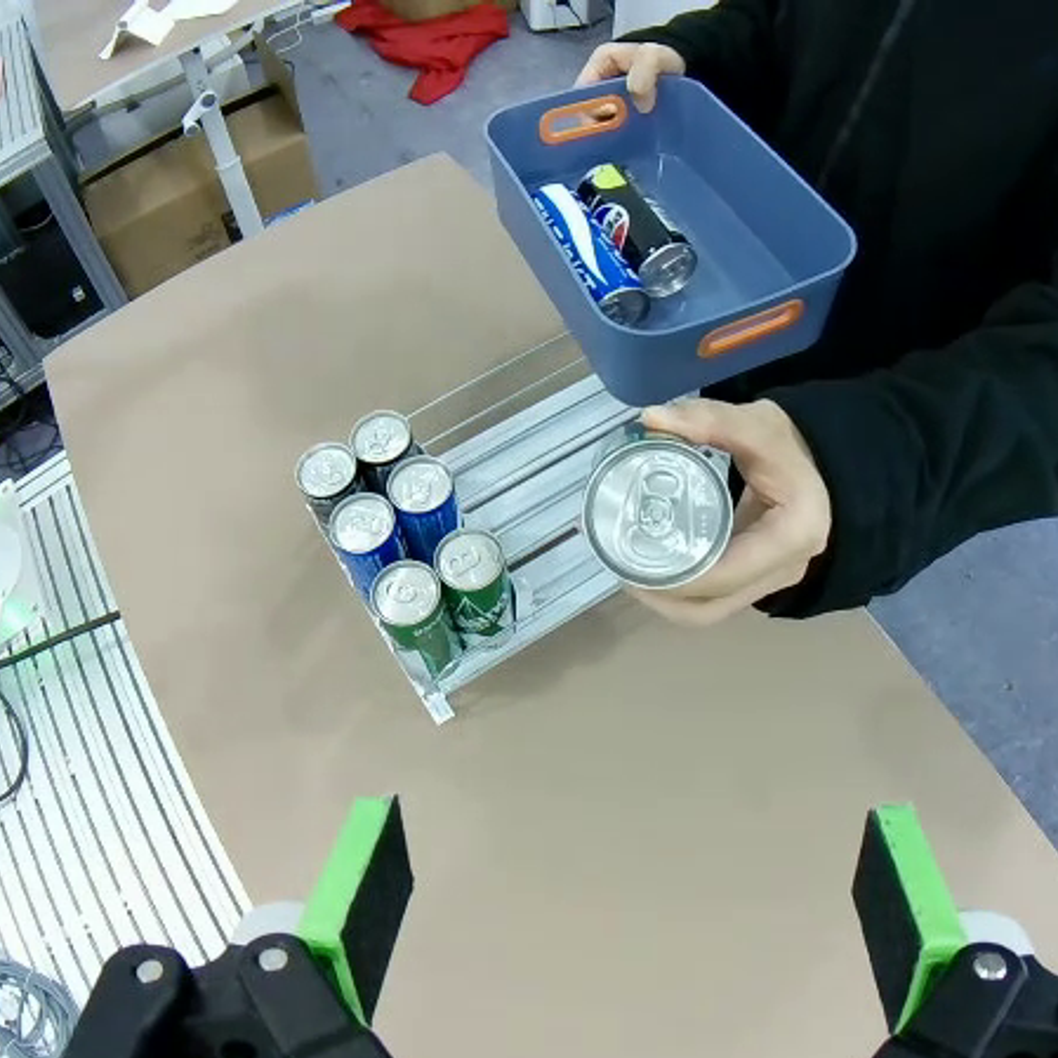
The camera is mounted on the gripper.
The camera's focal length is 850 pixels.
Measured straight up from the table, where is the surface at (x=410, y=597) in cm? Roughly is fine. 14 centimeters
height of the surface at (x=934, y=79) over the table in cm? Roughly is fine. 38 centimeters
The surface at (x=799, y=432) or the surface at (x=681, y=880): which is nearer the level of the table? the surface at (x=681, y=880)
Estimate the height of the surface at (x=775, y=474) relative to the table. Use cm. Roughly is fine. 37 centimeters
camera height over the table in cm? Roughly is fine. 69 centimeters
